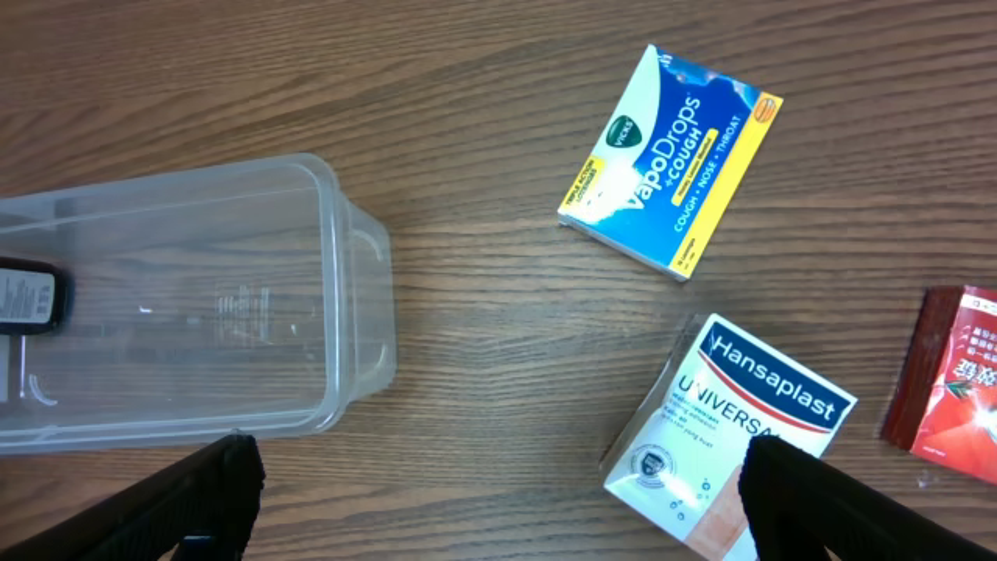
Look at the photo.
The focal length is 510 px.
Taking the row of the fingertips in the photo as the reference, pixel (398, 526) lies below it.
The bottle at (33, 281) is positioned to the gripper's left.
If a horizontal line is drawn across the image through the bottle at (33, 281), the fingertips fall below it.
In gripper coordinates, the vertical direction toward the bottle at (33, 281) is down.
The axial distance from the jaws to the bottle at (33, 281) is 24.6 centimetres.
